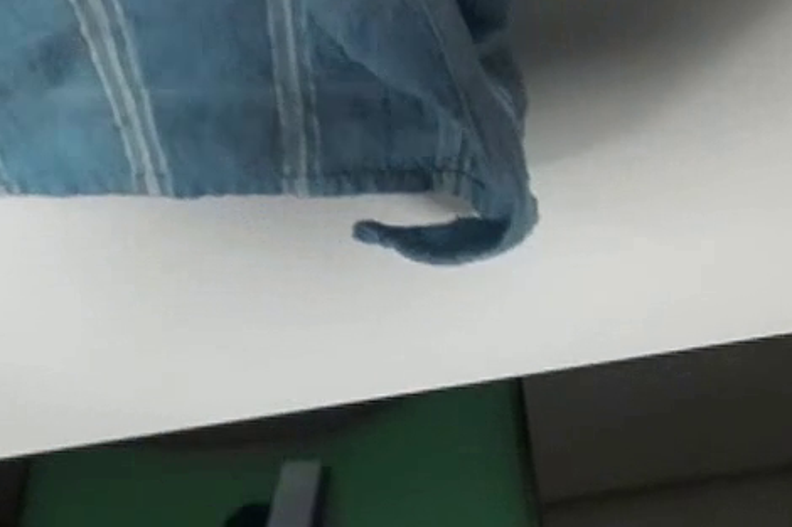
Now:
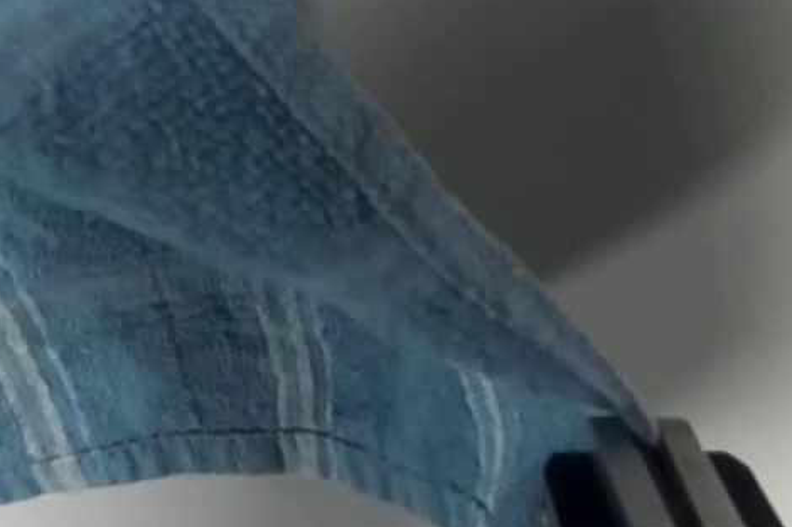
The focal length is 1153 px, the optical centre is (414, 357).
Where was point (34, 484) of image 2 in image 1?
[280, 188]
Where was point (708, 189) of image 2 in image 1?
[728, 110]
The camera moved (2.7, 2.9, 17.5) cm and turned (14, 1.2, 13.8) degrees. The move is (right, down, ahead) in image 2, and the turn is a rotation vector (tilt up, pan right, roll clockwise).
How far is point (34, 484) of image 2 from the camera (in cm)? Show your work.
In image 1: (280, 188)
Lens distortion: small
Without the rotation = (280, 188) rotated by (-14, -1.2, -13.8) degrees = (253, 508)
Parallax in x = 253 - 34 = 219 px
Pixels from centre = 253 - 414 = -161 px
Depth = (focal length * move right - pixels from centre * move ahead) / parallax = (1153 * 2.7 - (-161) * 17.5) / 219 = (3113.1 - (-2817.5)) / 219 = 5930.6 / 219 = 27.1 cm
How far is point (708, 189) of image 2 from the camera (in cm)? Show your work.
In image 1: (728, 110)
Lens distortion: small
Without the rotation = (728, 110) rotated by (-14, -1.2, -13.8) degrees = (661, 331)
Parallax in y = 331 - 189 = 142 px
Pixels from centre = 331 - 357 = -26 px
Depth = (focal length * move down - pixels from centre * move ahead) / parallax = (1153 * 2.9 - (-26) * 17.5) / 142 = (3343.7 - (-455)) / 142 = 3798.7 / 142 = 26.8 cm
